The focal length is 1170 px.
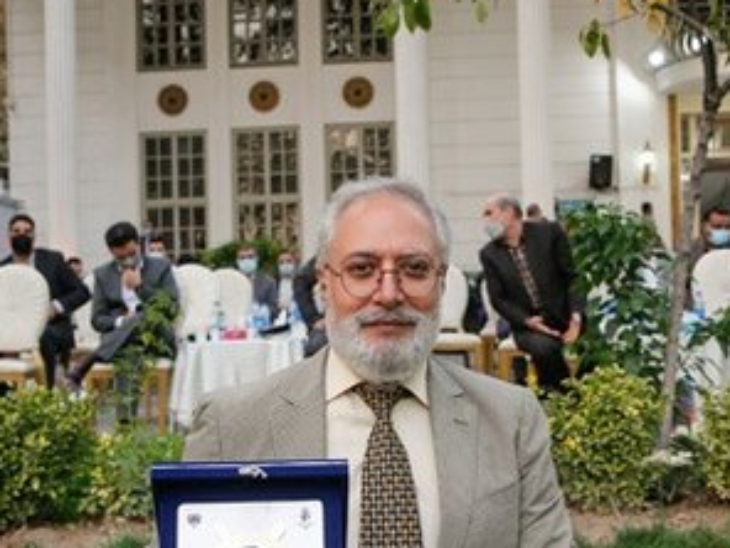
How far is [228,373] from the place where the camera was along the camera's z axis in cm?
940

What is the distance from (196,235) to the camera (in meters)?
21.5

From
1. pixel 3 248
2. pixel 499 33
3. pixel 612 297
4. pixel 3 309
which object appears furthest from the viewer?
pixel 3 248

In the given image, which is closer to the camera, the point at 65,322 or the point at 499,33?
the point at 65,322

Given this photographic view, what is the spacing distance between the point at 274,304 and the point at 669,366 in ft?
24.0

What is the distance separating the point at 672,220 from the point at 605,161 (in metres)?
1.50

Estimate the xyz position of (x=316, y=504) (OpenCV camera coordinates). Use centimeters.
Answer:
(-6, 29, 146)

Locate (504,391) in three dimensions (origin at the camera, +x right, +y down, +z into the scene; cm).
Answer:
(23, 20, 196)

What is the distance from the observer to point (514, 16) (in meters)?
20.5

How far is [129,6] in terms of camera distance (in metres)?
21.4

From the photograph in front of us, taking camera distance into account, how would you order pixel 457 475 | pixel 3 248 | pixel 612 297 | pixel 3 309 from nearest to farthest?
pixel 457 475, pixel 612 297, pixel 3 309, pixel 3 248

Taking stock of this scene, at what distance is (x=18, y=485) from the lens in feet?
17.2

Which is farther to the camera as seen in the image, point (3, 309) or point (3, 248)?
point (3, 248)

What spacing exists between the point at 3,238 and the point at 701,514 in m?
28.9

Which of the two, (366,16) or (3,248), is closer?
(366,16)

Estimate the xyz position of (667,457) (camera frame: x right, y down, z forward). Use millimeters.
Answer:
(1438, 874, 5531)

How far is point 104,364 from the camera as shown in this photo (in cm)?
961

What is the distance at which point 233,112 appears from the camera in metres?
21.3

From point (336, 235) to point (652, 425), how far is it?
4.05 m

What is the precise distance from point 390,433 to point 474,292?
392 inches

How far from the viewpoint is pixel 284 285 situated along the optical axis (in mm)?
17437

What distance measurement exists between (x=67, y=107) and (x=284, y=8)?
5.07 metres

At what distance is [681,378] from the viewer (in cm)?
651
